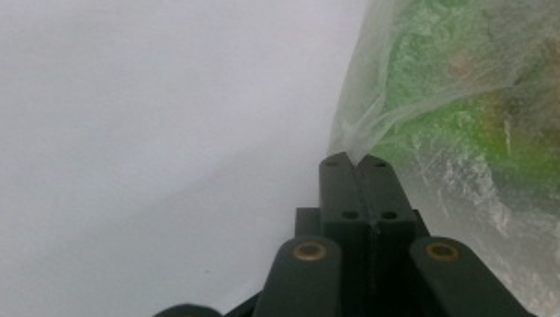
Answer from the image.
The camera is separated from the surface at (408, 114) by 14.3 centimetres.
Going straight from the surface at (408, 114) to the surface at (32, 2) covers 13.4 centimetres.
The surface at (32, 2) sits 14.1 centimetres from the camera.
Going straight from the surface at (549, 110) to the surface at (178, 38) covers 14.6 centimetres.
